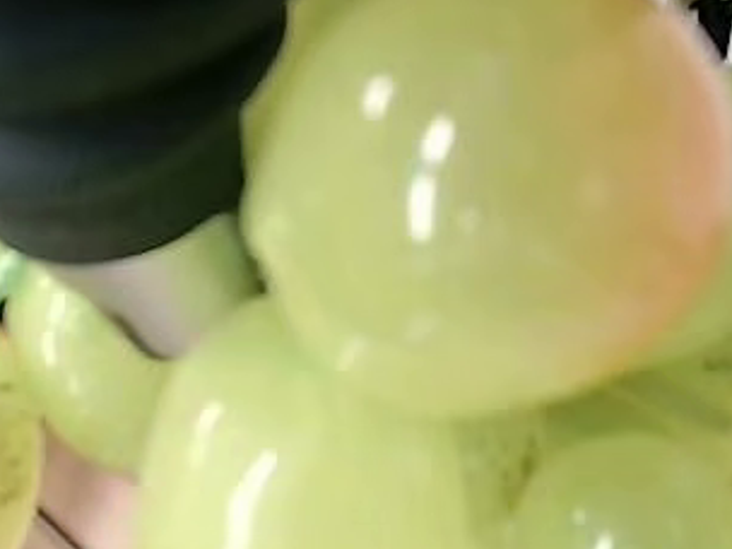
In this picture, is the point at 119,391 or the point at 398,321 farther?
the point at 119,391

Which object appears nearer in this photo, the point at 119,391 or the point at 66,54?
the point at 66,54

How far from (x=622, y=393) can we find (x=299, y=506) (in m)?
0.03

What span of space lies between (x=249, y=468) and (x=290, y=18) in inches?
1.59

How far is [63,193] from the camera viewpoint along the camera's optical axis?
6.5 centimetres

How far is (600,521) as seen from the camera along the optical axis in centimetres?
7.1

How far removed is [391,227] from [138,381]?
0.159 ft

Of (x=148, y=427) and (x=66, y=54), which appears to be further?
(x=148, y=427)

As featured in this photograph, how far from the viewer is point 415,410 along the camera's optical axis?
0.236 feet

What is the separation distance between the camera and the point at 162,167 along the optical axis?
2.58 inches

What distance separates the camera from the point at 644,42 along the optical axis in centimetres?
6.1

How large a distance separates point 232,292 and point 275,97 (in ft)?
0.07

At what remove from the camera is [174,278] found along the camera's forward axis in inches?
3.05

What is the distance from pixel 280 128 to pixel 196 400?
1.08 inches

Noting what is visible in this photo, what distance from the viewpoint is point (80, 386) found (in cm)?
9.9

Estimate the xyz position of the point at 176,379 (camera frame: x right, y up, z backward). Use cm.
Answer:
(-1.8, -1.0, -8.0)

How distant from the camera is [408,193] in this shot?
0.06 m

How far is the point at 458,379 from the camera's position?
0.219 ft

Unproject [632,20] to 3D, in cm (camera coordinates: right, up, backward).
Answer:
(2.2, 2.1, -6.1)

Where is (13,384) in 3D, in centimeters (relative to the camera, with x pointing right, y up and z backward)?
(-6.0, -1.9, -14.2)
